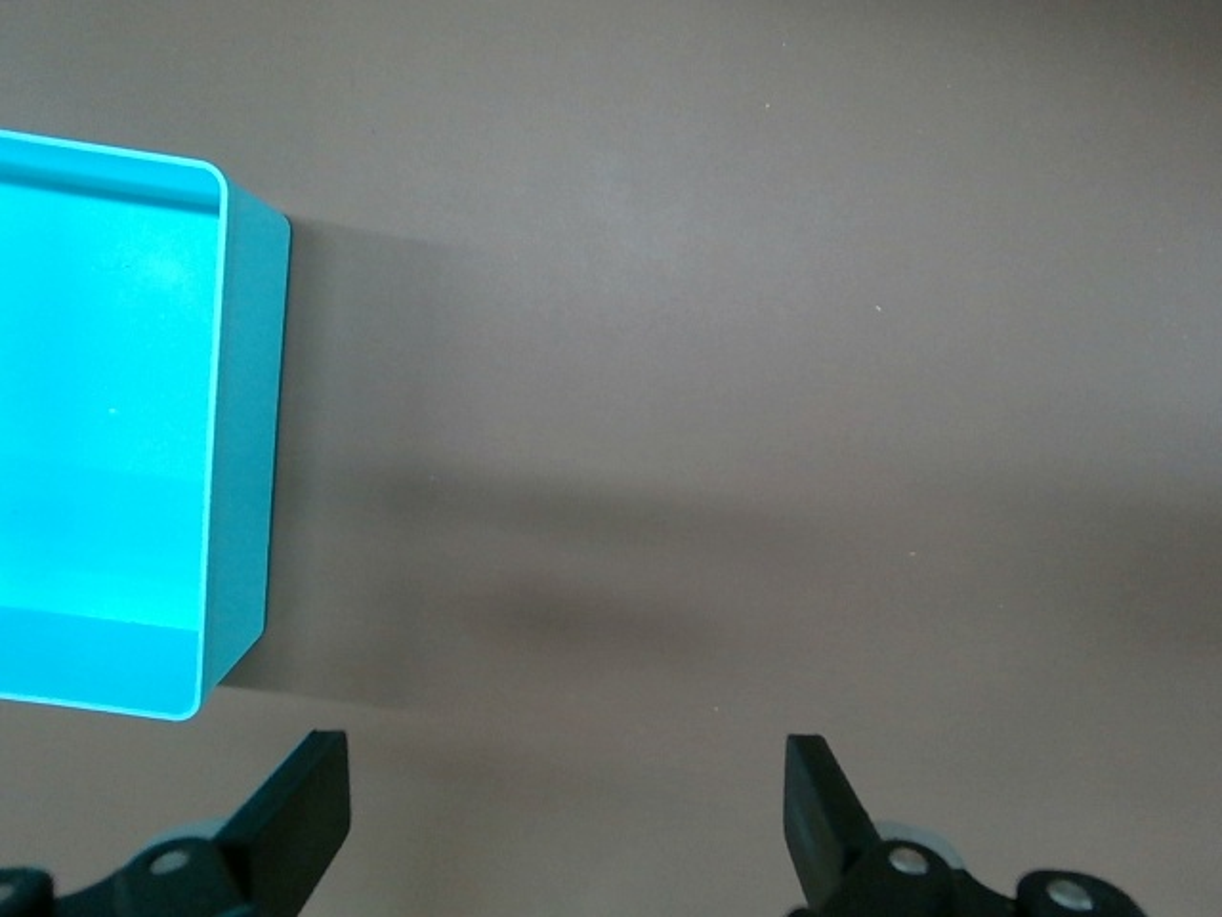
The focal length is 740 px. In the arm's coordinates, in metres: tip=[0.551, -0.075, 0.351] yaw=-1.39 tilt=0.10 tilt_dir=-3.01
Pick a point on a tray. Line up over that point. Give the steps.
Tray: pixel (237, 419)
Where the gripper would land: (604, 458)
Error right in the picture ≈ -0.220 m
Error up in the picture ≈ 0.040 m
Picture right, in the arm's axes = (cos(yaw), sin(yaw)) = (cos(-1.39), sin(-1.39)) = (0.180, -0.984)
Picture up, in the arm's axes = (-sin(yaw), cos(yaw)) = (0.984, 0.180)
Move = error right * picture right + error up * picture up = -0.220 * (0.180, -0.984) + 0.040 * (0.984, 0.180) = (0.000, 0.224) m
New position = tip + move = (0.551, -0.075) + (0.000, 0.224) = (0.551, 0.149) m
Distance to move = sqrt(0.000^2 + 0.224^2) = 0.224 m
Lined up already (within 0.02 m)? 0.224 >= 0.02, so no
